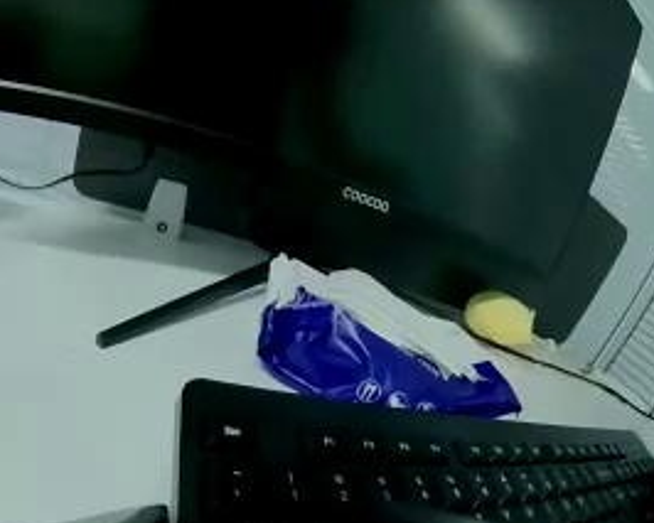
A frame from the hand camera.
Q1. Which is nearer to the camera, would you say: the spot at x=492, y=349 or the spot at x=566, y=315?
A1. The spot at x=492, y=349.

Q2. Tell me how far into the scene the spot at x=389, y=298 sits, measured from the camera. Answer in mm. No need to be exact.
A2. 301 mm.

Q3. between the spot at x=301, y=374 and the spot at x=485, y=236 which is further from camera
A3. The spot at x=485, y=236.

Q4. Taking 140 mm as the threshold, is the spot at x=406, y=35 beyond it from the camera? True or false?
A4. True.

